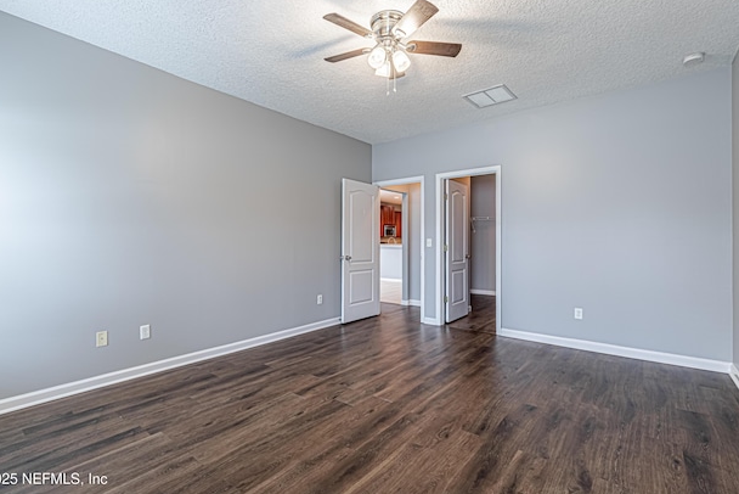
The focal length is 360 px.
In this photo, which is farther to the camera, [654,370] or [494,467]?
[654,370]

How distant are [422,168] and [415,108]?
1.18m

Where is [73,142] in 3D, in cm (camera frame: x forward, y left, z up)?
(280, 238, 83)

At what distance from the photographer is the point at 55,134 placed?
2.72 meters

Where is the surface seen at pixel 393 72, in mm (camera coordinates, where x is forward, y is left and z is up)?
(2859, -189, 1406)

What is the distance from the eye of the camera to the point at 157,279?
330cm

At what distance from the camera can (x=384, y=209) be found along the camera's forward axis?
13.4 m

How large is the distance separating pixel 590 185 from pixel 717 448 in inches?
106

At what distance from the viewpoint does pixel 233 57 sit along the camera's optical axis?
3107 mm

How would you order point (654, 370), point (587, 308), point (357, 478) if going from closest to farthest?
point (357, 478), point (654, 370), point (587, 308)

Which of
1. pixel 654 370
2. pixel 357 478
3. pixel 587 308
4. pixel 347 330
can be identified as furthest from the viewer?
pixel 347 330

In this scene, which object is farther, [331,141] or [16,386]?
[331,141]

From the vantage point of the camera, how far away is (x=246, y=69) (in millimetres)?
3321

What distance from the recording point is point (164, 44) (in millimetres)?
2888

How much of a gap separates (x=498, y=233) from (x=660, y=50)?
231 centimetres

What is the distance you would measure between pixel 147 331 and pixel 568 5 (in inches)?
167

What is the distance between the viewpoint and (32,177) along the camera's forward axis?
8.55 feet

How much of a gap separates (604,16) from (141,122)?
385cm

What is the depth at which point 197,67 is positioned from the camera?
3.26 m

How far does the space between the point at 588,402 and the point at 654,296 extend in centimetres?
166

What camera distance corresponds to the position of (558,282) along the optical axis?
424 cm

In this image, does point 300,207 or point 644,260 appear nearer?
point 644,260

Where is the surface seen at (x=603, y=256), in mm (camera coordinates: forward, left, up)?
(3951, -2553, -98)
